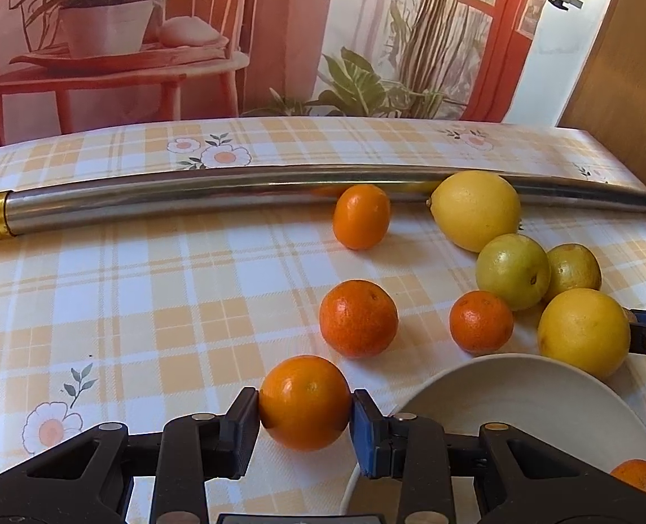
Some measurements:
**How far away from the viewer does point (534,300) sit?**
approximately 219mm

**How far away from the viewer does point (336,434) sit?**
approximately 131mm

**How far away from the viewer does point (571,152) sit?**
approximately 458mm

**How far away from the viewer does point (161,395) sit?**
approximately 166mm

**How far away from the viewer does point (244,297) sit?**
approximately 211mm

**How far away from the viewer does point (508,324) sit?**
approximately 198mm

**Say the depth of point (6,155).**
approximately 276mm

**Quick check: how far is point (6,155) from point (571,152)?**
approximately 609mm

